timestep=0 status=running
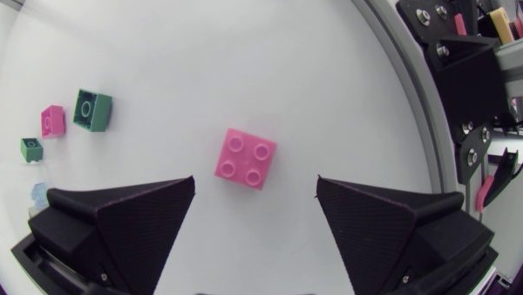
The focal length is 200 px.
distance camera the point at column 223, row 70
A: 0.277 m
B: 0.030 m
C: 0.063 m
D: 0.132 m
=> D: 0.132 m
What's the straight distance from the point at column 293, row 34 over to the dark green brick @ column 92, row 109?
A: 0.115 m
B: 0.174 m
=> B: 0.174 m
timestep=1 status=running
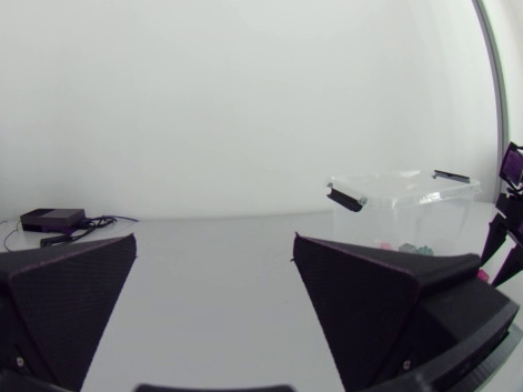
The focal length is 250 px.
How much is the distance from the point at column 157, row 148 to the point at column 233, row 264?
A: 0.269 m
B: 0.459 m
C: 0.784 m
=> B: 0.459 m
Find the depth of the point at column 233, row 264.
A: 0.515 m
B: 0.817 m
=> A: 0.515 m
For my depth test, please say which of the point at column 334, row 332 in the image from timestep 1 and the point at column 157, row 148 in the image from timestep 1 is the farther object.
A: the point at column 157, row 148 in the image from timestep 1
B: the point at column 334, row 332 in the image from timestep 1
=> A: the point at column 157, row 148 in the image from timestep 1
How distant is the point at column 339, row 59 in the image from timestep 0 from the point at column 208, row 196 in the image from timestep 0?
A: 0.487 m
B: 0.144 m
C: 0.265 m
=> B: 0.144 m
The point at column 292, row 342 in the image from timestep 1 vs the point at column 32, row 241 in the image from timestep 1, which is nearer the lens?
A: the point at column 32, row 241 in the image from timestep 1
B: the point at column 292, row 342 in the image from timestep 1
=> B: the point at column 292, row 342 in the image from timestep 1
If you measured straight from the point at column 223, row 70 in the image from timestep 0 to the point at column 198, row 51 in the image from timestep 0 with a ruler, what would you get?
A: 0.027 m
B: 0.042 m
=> A: 0.027 m
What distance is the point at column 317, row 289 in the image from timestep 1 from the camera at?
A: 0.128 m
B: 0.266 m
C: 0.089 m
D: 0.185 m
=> C: 0.089 m
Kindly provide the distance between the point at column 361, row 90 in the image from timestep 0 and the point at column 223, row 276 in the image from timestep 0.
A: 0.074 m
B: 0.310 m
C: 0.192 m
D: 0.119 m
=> C: 0.192 m
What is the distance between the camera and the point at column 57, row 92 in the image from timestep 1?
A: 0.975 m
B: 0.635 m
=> B: 0.635 m
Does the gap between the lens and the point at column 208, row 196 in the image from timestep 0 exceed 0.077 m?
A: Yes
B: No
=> A: Yes
